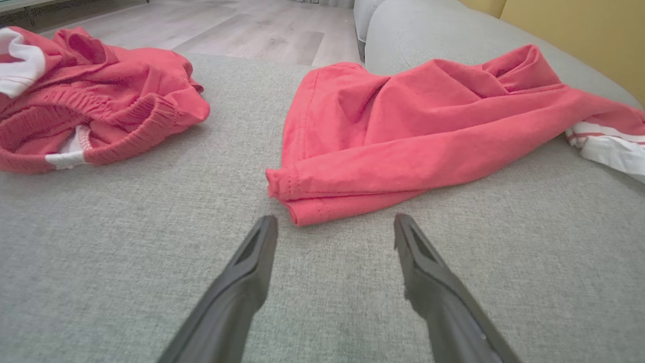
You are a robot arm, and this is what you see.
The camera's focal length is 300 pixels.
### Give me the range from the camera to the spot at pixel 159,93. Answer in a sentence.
That's 22.5cm.

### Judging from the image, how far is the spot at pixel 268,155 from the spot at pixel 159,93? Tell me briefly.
Approximately 9.7cm.

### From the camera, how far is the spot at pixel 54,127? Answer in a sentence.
I'd estimate 20.3cm.

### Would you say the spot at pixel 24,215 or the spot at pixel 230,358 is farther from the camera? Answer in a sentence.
The spot at pixel 24,215, it's more distant.

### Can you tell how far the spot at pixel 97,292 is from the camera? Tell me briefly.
13.1cm.

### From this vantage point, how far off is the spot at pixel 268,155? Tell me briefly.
Roughly 20.8cm from the viewpoint.

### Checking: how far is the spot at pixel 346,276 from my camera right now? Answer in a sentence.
The depth is 14.3cm.

